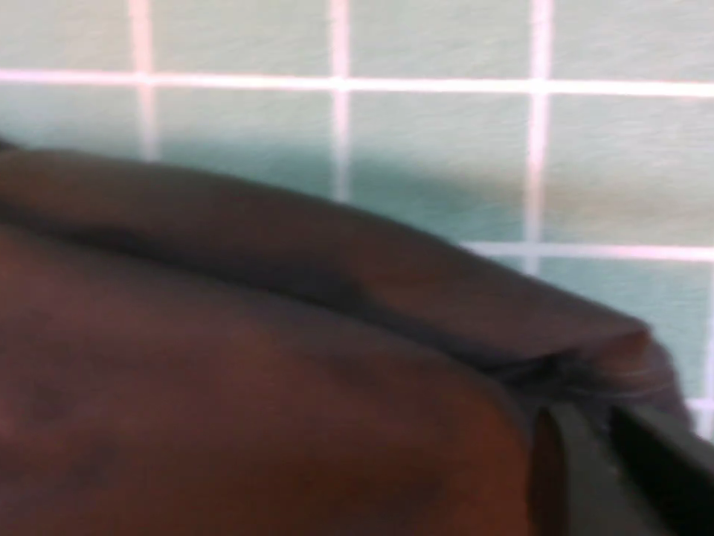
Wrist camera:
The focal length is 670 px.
How far away does the surface at (593,324) sit from the point where this was shot?
Answer: 15.6 cm
please estimate depth for the surface at (519,348)
Answer: 15.7 cm
How far is the surface at (69,378) from me, looking through this camera?
Answer: 15.8 cm
Depth reading at the surface at (466,455)?
Answer: 15.7 cm
